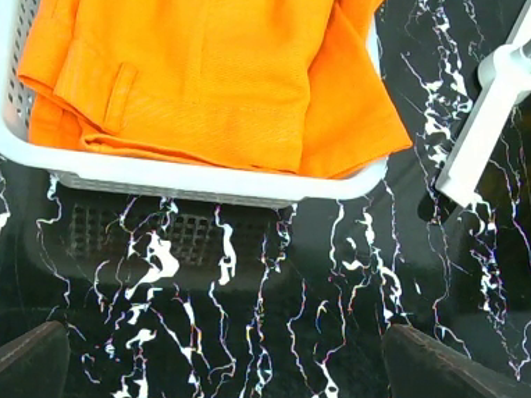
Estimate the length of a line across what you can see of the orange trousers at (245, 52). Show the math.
Actual size ≈ 23.5 cm
Edges: (24, 52), (366, 52)
Size in pixels = 366 - 24 = 342 px
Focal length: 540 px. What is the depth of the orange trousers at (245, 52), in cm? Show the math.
Depth = focal length · actual size / size in pixels = 540 · 23.5 / 342 = 37.1 cm
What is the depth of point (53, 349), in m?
0.136
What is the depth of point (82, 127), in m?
0.355
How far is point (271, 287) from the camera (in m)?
0.437
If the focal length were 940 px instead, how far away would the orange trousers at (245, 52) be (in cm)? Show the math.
Depth = focal length · actual size / size in pixels = 940 · 23.5 / 342 = 64.6 cm
